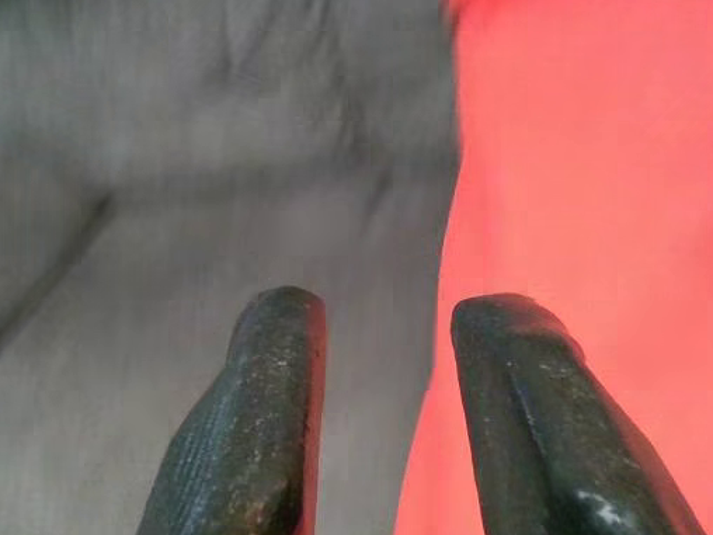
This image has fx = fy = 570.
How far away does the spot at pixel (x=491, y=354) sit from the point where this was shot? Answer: The distance from the camera to the spot at pixel (x=491, y=354) is 0.076 m.
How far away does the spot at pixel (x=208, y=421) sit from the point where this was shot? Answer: The distance from the camera to the spot at pixel (x=208, y=421) is 0.063 m.
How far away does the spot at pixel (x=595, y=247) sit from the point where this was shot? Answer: The distance from the camera to the spot at pixel (x=595, y=247) is 0.319 m.
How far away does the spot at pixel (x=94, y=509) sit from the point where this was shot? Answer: The distance from the camera to the spot at pixel (x=94, y=509) is 0.486 m.
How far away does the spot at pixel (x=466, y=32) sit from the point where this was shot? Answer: The distance from the camera to the spot at pixel (x=466, y=32) is 0.486 m.
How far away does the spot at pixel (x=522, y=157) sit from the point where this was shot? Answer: The distance from the camera to the spot at pixel (x=522, y=157) is 0.384 m.
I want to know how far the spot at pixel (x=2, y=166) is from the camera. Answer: The spot at pixel (x=2, y=166) appears at a camera distance of 0.857 m.
